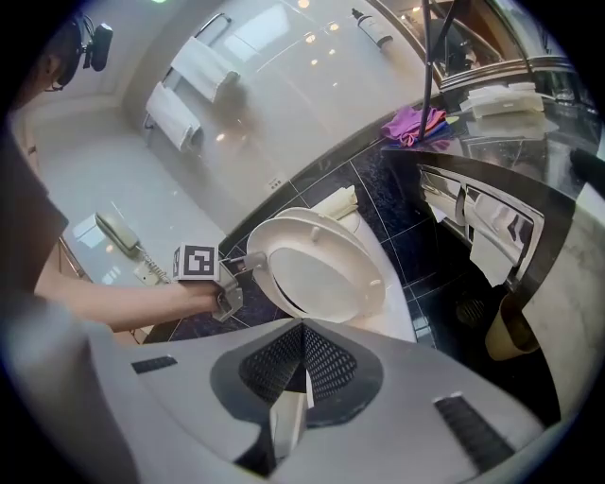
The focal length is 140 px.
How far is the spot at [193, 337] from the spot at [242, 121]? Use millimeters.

805

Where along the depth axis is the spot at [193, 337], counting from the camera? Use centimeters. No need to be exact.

39

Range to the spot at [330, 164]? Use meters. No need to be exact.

0.47

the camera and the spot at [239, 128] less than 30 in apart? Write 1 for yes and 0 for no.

1

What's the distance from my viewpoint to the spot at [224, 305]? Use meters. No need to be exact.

0.25

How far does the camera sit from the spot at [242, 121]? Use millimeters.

401

